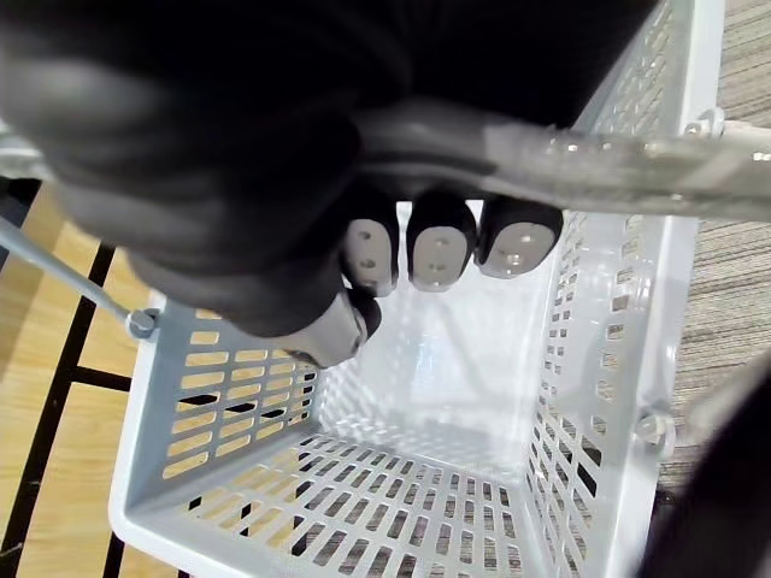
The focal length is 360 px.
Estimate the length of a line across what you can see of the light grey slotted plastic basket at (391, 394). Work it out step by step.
Actual span ≈ 26.4 cm
Edge pixels: (131, 394), (669, 395)
Apparent span = √((669 - 131)² + (395 - 394)²) = 538 px
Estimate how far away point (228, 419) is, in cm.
26.7
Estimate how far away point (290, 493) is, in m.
0.255
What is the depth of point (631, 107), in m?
0.181
